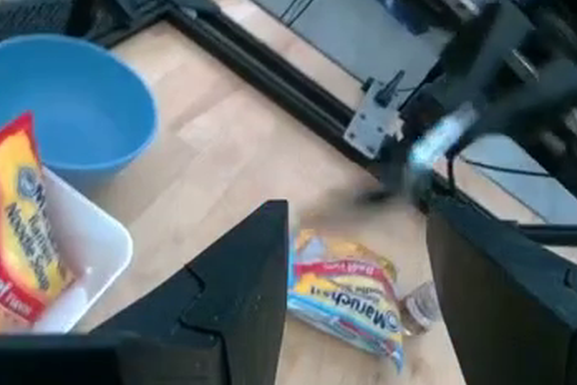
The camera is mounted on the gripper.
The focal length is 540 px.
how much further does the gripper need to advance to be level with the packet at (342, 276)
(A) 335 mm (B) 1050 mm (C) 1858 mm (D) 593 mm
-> A
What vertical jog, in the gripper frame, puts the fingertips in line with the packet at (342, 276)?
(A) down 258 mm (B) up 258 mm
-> A
